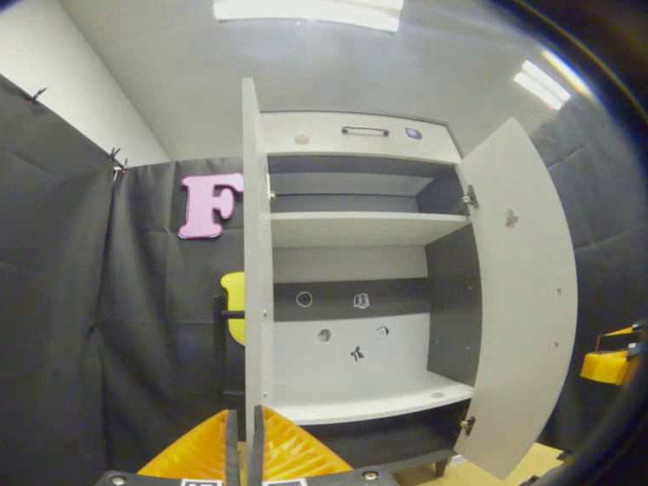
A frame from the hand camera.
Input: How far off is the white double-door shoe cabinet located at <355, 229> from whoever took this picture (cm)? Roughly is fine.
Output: ~67 cm
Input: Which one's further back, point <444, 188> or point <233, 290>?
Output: point <233, 290>
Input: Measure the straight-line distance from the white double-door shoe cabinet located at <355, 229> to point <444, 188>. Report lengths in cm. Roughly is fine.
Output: ~32 cm
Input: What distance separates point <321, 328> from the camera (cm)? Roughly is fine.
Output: ~79 cm
